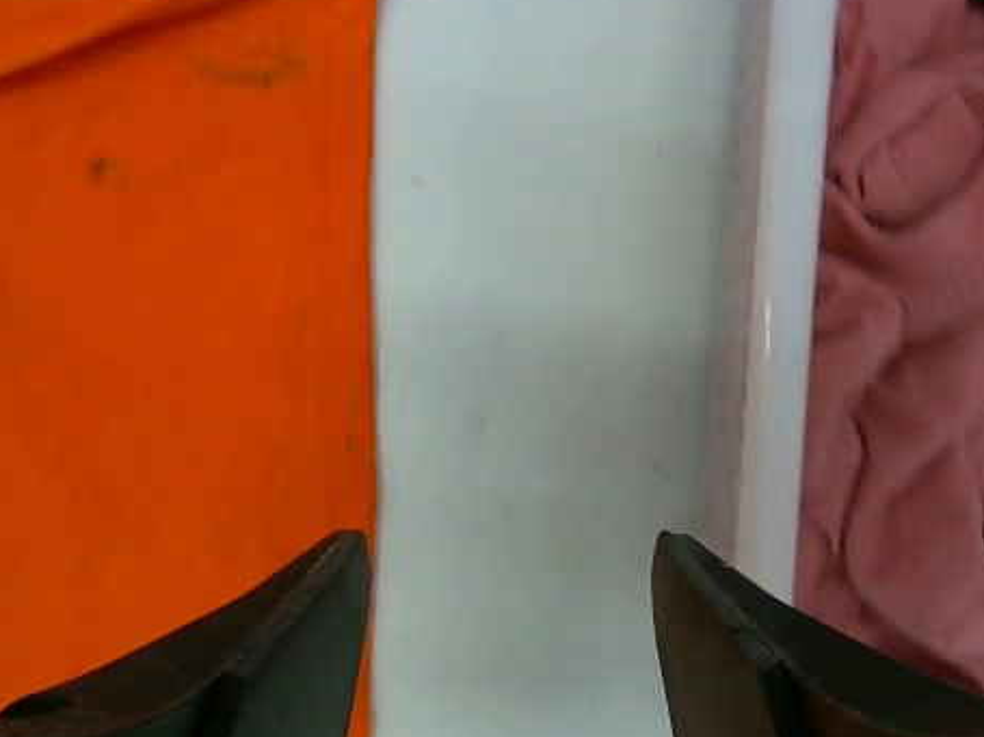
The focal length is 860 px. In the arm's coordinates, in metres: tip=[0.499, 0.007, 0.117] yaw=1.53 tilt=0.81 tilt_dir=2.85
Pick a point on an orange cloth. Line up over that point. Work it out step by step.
Orange cloth: at (98, 396)
Where the gripper would land: (419, 470)
Gap right in the image ≈ -0.091 m
Gap up in the image ≈ 0.024 m
Image right, in the arm's axes = (cos(yaw), sin(yaw)) = (cos(1.53), sin(1.53)) = (0.041, 0.999)
Image up, in the arm's axes = (-sin(yaw), cos(yaw)) = (-0.999, 0.041)
Move = gap right * image right + gap up * image up = -0.091 * (0.041, 0.999) + 0.024 * (-0.999, 0.041) = (-0.028, -0.090) m
Goal = tip + move = (0.499, 0.007) + (-0.028, -0.090) = (0.471, -0.083) m
Distance to move = sqrt((-0.028)^2 + (-0.090)^2) = 0.094 m
Lined up already (within 0.02 m)? 0.094 >= 0.02, so no
